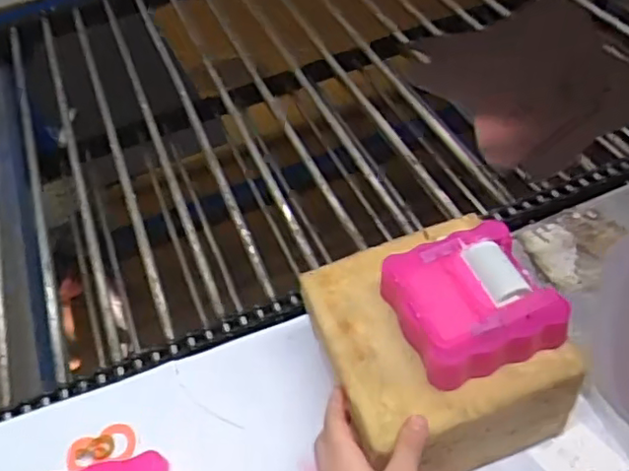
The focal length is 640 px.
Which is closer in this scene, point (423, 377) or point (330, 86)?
point (423, 377)

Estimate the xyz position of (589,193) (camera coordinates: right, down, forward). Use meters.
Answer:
(0.303, -0.046, 0.710)

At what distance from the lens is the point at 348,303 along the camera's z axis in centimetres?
52.4

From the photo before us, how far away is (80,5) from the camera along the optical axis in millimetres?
1168

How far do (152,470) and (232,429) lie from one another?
7.4cm

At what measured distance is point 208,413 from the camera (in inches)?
22.79

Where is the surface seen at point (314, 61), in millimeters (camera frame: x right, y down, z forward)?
(1, -392, 1449)

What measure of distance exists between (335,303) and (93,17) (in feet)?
3.007

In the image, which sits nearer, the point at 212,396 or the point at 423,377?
the point at 423,377

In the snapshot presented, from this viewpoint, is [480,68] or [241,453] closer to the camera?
[241,453]

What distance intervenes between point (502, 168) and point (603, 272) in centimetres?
19.4

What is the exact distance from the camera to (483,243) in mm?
498

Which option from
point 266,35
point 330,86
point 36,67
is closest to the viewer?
point 36,67

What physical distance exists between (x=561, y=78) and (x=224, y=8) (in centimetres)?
69.3

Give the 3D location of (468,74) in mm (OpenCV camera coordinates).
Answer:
(217, -226, 902)

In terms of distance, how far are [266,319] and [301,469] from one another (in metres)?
0.170

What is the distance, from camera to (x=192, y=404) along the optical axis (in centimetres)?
58.7

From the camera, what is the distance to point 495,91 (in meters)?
0.883

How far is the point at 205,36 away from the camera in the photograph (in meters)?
1.304

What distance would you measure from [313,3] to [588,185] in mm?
779

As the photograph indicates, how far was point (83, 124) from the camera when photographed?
4.343 feet

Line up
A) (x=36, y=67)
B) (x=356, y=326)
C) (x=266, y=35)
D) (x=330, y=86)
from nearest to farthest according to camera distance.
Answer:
(x=356, y=326), (x=36, y=67), (x=266, y=35), (x=330, y=86)

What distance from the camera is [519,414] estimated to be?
0.476 metres
